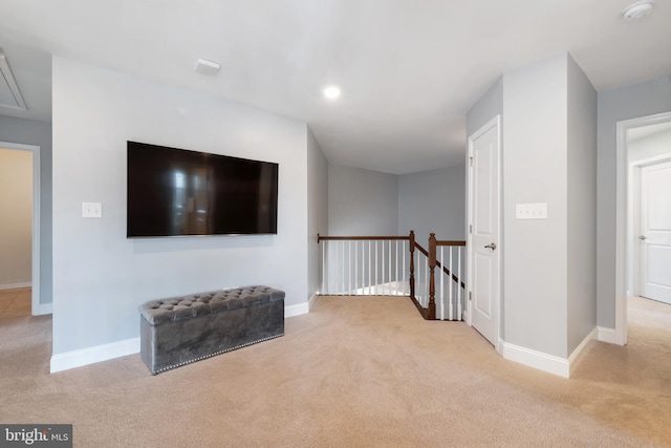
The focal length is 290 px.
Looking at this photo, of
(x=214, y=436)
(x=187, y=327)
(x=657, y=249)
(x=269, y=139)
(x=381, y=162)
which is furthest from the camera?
(x=381, y=162)

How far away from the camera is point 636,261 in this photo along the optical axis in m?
4.30

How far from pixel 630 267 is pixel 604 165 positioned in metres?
2.69

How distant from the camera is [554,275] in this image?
2.18 metres

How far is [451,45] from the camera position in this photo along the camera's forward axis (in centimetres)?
207

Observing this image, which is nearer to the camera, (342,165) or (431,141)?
(431,141)

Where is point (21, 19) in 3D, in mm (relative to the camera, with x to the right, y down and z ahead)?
(-1976, -1286, 1813)

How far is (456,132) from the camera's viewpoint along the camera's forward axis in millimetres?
4051

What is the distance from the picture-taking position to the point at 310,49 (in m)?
2.12

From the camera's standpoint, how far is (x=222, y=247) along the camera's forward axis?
300cm

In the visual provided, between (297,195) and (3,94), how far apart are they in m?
3.04

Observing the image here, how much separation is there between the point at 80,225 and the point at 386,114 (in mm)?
3117

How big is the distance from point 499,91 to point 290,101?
195cm

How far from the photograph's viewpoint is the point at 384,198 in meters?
7.30

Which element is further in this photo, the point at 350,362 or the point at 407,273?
the point at 407,273

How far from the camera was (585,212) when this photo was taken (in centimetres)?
250

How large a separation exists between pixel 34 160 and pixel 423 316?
5.21 m

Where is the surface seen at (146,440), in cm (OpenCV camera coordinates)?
(-97, 110, 147)

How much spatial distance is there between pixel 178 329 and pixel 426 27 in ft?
9.17

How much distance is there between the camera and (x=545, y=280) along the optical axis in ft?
7.25

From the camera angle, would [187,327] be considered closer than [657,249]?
Yes

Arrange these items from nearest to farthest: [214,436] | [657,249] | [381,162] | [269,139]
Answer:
1. [214,436]
2. [269,139]
3. [657,249]
4. [381,162]

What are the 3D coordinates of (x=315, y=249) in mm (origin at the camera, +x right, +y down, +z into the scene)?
(-308, 380, 4348)
